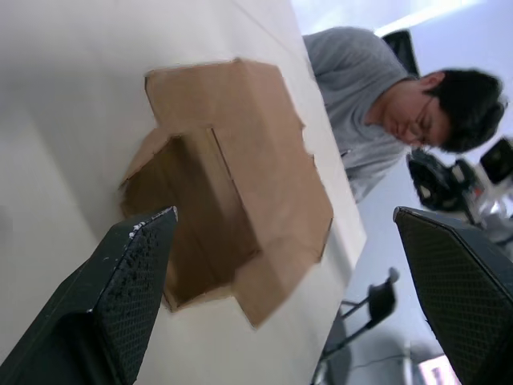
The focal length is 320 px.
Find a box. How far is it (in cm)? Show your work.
Position in the image: (225, 158)
Edges: (177, 69), (266, 317)
Span in the image = √((266 − 177)² + (317 − 69)²) = 263 px
True span ≈ 10.7 cm
Distance from the camera = focal length × true span ÷ span in the image = 320 × 10.7 ÷ 263 = 13.0 cm
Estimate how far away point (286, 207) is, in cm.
15.3
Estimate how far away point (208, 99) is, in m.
0.130
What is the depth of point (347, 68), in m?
0.920
